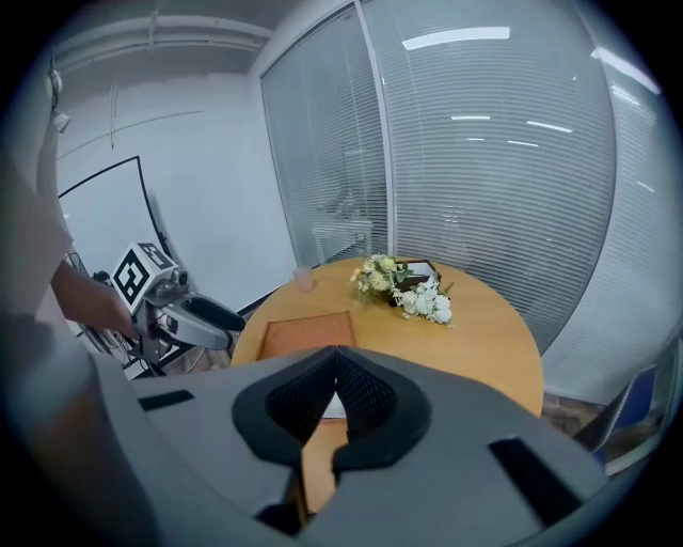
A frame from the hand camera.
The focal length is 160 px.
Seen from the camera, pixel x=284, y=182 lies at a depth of 133.7 centimeters.
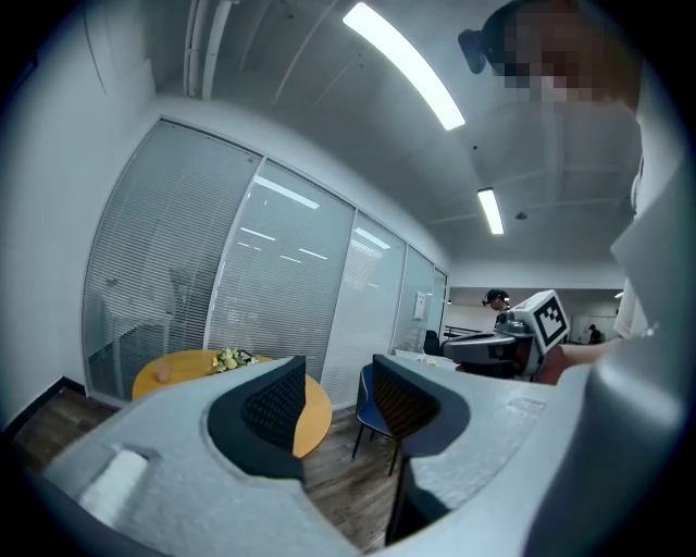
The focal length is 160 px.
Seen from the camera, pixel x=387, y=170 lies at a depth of 226.2 centimeters.
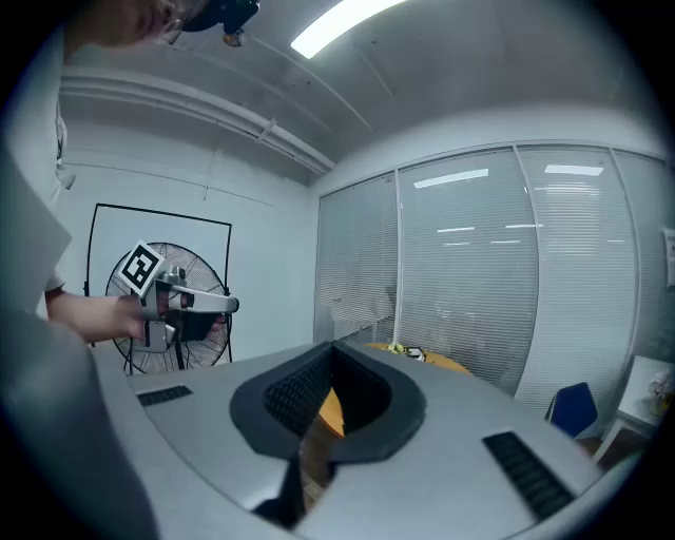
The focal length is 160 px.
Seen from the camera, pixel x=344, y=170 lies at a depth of 185.6 centimeters.
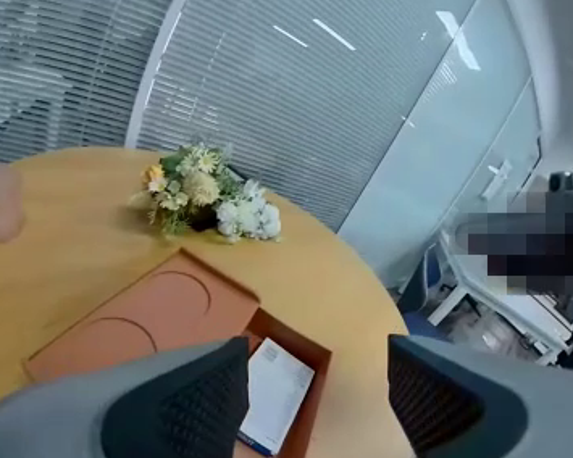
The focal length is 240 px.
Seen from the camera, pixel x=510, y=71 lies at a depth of 111.0 centimeters.
